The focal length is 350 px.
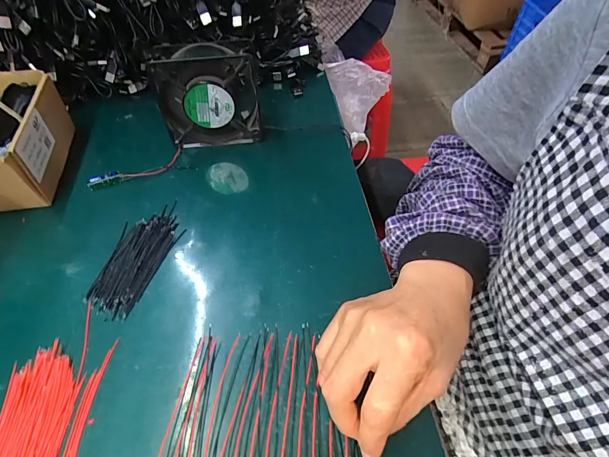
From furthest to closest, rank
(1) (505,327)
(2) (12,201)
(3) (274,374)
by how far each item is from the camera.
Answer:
(2) (12,201)
(3) (274,374)
(1) (505,327)

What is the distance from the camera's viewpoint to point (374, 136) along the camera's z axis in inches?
53.62

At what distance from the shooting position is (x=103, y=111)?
0.509 metres

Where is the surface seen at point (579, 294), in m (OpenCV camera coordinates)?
(0.145, 0.035, 0.198)

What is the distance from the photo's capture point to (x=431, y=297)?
0.847ft

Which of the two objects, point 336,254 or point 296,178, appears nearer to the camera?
point 336,254

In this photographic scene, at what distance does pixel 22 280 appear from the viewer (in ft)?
1.124

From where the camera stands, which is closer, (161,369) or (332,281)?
(161,369)

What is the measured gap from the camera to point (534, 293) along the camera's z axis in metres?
0.225

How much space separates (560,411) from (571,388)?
1.5 cm

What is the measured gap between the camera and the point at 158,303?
1.080ft

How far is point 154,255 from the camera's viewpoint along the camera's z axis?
35.8cm

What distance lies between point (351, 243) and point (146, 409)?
0.784 ft

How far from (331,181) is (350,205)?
0.044 m

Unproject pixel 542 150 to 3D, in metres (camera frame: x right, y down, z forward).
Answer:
(0.153, -0.050, 0.240)

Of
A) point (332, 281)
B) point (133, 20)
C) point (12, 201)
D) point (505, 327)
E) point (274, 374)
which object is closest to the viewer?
point (505, 327)

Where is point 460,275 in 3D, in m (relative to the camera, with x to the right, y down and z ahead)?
(0.118, 0.036, 0.278)

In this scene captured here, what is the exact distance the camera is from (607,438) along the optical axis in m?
0.200

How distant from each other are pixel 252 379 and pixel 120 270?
6.96 inches

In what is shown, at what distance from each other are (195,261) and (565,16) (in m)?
0.352

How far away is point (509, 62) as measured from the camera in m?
0.289

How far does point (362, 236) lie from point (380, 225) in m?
0.267

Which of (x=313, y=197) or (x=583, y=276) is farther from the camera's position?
(x=313, y=197)
